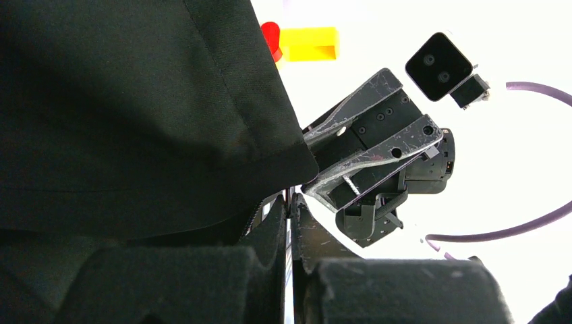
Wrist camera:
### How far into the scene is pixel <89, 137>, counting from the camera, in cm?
13.2 centimetres

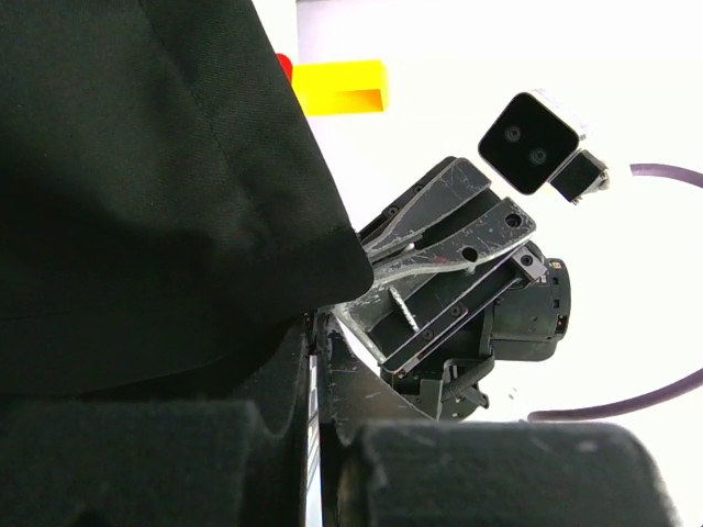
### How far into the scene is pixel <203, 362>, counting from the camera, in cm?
14.1 centimetres

